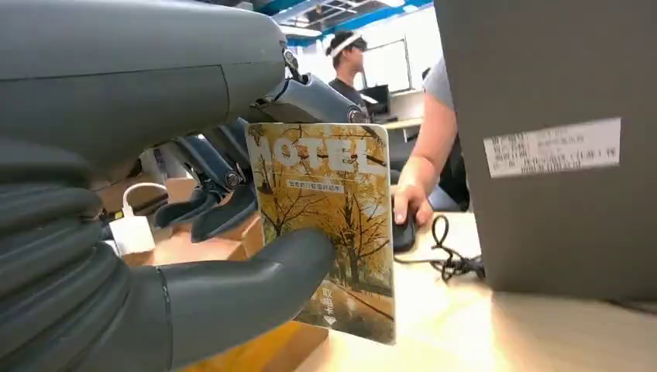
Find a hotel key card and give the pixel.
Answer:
[330,225]

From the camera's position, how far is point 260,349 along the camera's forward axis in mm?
238
